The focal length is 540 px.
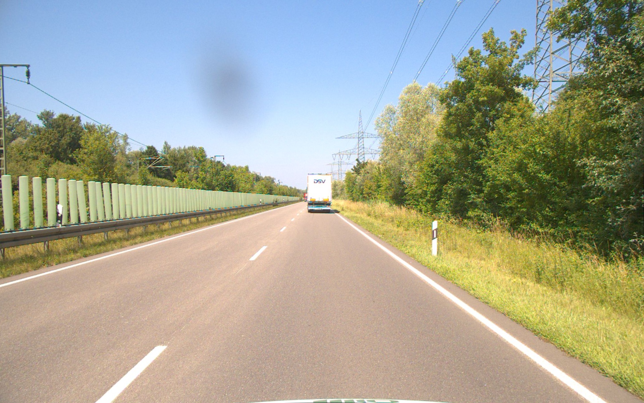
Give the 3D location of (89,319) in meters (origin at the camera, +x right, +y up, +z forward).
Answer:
(-3.08, -1.49, 7.00)

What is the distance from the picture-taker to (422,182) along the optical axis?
3799 cm

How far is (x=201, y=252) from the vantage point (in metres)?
15.5

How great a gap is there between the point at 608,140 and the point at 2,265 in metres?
13.9

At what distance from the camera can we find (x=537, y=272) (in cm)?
1107

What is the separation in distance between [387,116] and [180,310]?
38563mm

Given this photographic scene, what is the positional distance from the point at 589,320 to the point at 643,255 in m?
6.11

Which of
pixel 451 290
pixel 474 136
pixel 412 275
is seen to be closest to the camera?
pixel 451 290

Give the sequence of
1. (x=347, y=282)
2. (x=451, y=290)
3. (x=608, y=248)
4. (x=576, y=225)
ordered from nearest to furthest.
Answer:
(x=451, y=290)
(x=347, y=282)
(x=608, y=248)
(x=576, y=225)

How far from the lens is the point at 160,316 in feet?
23.2

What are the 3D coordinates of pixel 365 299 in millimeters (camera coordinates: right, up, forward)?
(594, -1501, 8421)

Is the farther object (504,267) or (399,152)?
(399,152)

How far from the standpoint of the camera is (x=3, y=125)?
28254mm

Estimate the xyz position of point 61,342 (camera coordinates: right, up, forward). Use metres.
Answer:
(-2.87, -1.48, 5.85)

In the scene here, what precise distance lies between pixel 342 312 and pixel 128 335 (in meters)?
2.78

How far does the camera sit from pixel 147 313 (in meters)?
7.30

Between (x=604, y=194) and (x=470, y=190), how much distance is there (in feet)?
36.4

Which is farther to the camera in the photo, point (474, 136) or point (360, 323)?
point (474, 136)

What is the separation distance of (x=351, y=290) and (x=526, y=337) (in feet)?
11.5

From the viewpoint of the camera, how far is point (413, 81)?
45.5 meters

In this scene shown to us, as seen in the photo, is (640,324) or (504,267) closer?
(640,324)

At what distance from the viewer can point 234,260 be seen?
44.2 feet

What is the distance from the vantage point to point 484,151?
968 inches
